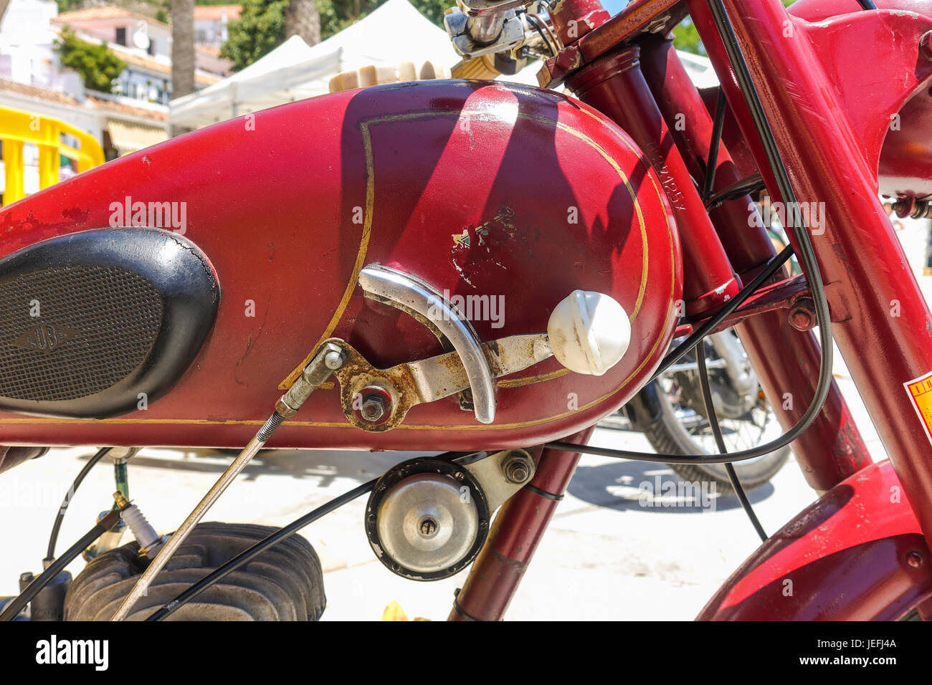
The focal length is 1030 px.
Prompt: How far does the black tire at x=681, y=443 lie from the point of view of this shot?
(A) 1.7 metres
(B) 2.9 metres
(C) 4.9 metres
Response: B

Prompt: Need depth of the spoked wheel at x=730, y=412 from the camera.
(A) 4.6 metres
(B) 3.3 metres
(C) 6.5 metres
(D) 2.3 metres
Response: B

